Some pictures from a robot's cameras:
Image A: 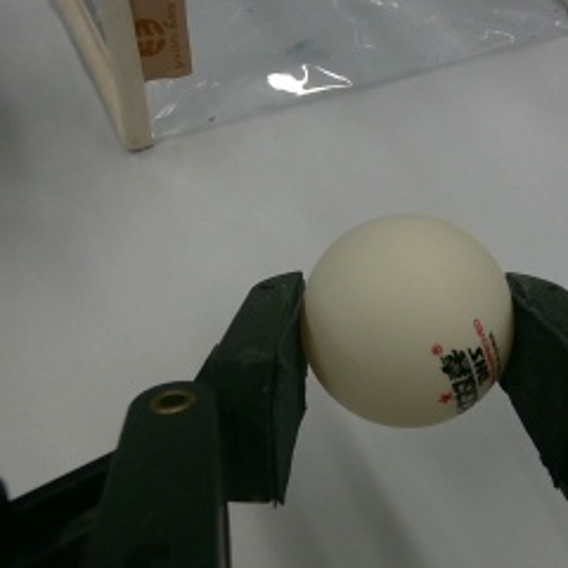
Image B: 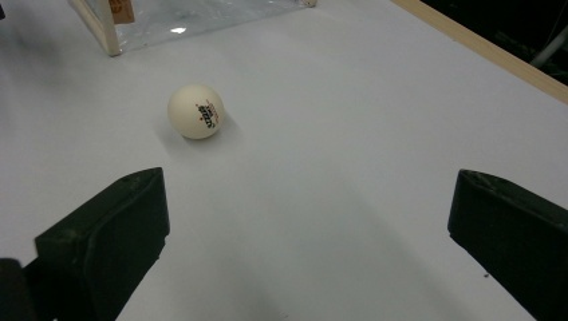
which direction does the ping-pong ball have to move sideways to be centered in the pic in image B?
right

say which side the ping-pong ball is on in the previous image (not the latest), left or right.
right

